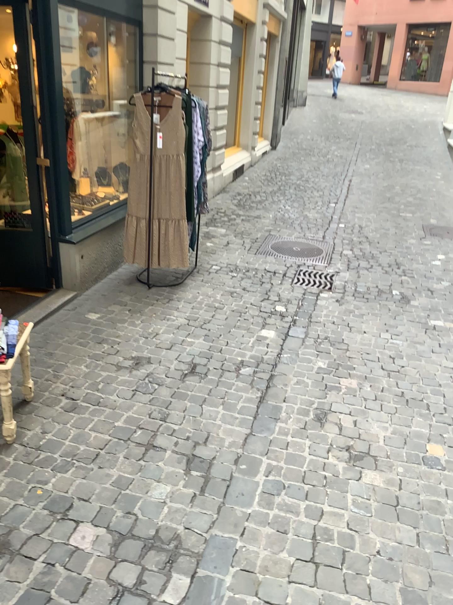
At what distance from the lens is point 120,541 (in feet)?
6.34

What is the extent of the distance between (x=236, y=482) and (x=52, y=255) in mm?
2487

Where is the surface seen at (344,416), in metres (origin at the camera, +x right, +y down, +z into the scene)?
(0.67, 0.67, 2.80)

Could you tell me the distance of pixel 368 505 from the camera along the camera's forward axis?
2168mm

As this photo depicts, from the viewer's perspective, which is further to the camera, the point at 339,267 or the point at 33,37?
the point at 339,267

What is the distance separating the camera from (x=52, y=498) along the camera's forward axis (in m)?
2.09

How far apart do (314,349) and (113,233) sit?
2002 millimetres

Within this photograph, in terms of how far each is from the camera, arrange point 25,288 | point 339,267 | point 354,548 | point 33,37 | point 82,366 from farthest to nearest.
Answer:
point 339,267, point 25,288, point 33,37, point 82,366, point 354,548

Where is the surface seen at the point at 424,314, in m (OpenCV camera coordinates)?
(1.72, 0.16, 4.32)

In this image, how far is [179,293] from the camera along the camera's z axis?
4.23 metres

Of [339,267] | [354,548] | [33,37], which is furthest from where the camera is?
[339,267]

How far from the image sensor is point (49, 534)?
193cm

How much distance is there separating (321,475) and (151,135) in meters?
2.82

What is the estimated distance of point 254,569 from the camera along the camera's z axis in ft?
5.93

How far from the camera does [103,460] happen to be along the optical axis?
232cm

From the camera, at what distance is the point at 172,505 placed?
2104 mm

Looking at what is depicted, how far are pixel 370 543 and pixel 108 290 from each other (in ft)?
9.63

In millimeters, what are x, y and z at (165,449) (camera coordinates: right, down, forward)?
(-294, 743, 2432)

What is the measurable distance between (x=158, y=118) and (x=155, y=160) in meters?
0.32

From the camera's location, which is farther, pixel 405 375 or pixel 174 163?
pixel 174 163

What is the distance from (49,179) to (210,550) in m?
2.89

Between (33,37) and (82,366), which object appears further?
(33,37)

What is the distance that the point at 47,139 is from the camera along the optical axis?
3.64m
